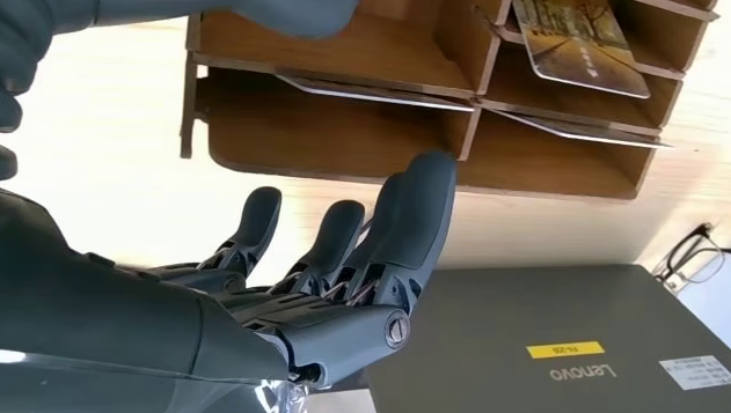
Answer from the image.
> Measure how far the point at x=561, y=111 and the patterned room key card at x=574, y=37 are from each other.
A. 5 cm B. 8 cm C. 13 cm D. 3 cm
D
> Estimate depth: the patterned room key card at x=574, y=37.
A. 3 cm B. 5 cm C. 19 cm D. 10 cm
C
> Using depth, how far is the point at x=430, y=97 from the point at x=27, y=182?
A. 59 cm B. 7 cm C. 14 cm D. 28 cm
D
